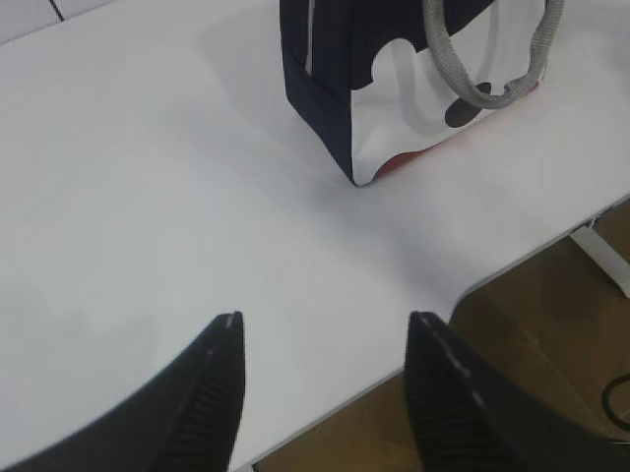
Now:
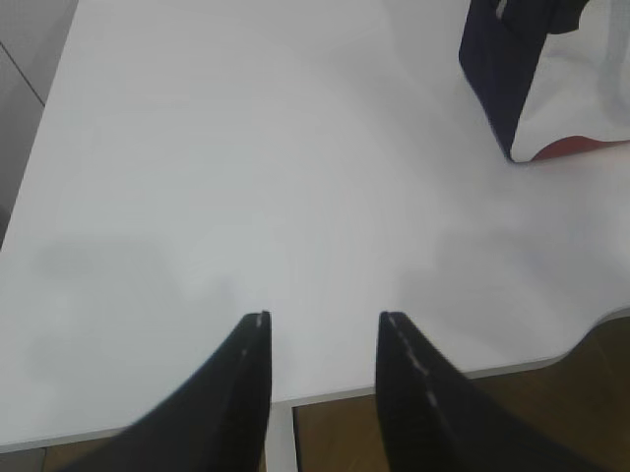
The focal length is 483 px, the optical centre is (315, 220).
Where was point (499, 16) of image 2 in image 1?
[309, 73]
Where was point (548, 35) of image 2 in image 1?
[352, 91]
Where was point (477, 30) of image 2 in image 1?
[296, 82]
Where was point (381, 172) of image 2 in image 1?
[253, 226]
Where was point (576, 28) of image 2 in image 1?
[371, 80]
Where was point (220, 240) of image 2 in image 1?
[125, 343]
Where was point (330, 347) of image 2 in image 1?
[259, 407]
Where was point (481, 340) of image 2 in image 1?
[378, 352]
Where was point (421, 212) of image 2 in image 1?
[299, 254]
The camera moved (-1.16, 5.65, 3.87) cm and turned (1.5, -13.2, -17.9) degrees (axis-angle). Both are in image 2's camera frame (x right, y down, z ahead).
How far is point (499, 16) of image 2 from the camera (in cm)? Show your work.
Same point in image 1: (309, 73)
Lens distortion: small
With the camera's turn undone = (309, 73) rotated by (-1.5, 13.2, 17.9) degrees = (465, 105)
Disparity in y = 105 - 16 = 89 px
Pixels from centre = 105 - 220 = -115 px
Depth = (focal length * move down - pixels from centre * move ahead) / disparity = (483 * 5.65 - (-115) * 3.87) / 89 = (2728.95 - (-445.05)) / 89 = 3174 / 89 = 35.7 cm
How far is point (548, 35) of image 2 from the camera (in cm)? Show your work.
Same point in image 1: (352, 91)
Lens distortion: small
With the camera's turn undone = (352, 91) rotated by (-1.5, 13.2, 17.9) degrees = (504, 134)
Disparity in y = 134 - 35 = 99 px
Pixels from centre = 134 - 220 = -86 px
Depth = (focal length * move down - pixels from centre * move ahead) / disparity = (483 * 5.65 - (-86) * 3.87) / 99 = (2728.95 - (-332.82)) / 99 = 3061.77 / 99 = 30.9 cm
